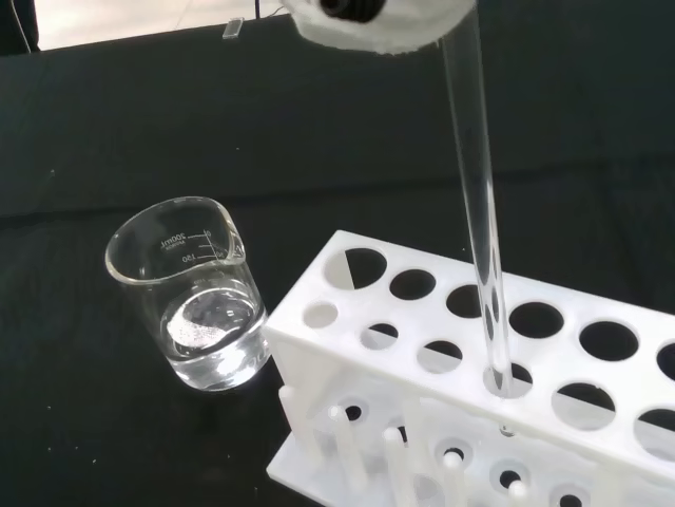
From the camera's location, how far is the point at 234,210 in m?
0.51

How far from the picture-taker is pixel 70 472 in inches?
14.30

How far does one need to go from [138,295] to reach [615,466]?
0.23m

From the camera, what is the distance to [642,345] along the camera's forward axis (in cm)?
25.2

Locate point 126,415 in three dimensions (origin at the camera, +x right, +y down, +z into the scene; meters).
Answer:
(-0.127, 0.095, 0.384)

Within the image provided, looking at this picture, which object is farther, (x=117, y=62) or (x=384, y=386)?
(x=117, y=62)

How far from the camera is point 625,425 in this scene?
23.1cm

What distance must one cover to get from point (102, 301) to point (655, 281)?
1.190 feet

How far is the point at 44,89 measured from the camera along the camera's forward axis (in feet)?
2.40

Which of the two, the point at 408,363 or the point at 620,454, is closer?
the point at 620,454

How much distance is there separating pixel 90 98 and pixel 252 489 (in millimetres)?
511

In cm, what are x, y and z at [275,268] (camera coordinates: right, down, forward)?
(-4.6, 1.0, 45.2)

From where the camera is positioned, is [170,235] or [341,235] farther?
[170,235]

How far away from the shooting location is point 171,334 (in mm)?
354

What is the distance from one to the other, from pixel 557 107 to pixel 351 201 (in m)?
0.19

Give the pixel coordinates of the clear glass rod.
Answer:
(480, 211)

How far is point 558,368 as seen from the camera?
0.821 ft

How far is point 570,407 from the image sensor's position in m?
0.33

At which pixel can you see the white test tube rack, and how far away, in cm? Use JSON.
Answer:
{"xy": [317, 364], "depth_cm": 29.3}
